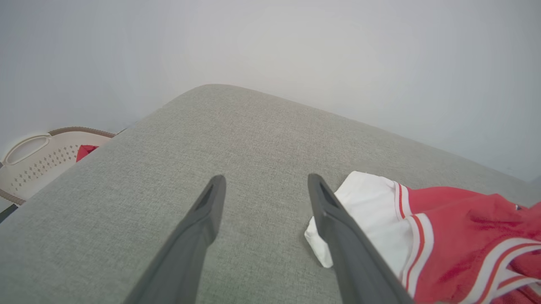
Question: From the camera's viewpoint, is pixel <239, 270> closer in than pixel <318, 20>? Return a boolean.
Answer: True

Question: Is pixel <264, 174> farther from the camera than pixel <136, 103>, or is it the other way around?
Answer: pixel <136, 103>

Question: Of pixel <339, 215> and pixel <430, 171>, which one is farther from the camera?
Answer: pixel <430, 171>

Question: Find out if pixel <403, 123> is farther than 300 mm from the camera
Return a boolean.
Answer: True

